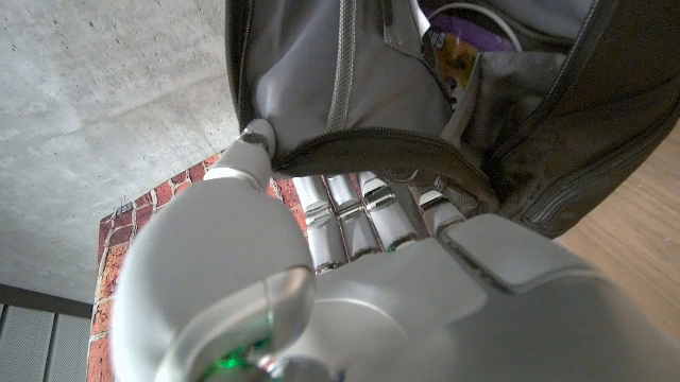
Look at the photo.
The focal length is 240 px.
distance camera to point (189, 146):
1001 millimeters
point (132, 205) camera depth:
879 millimeters
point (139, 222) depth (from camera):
818 millimeters
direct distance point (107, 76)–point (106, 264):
537 millimeters
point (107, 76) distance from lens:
744 millimeters
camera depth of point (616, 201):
248 millimeters
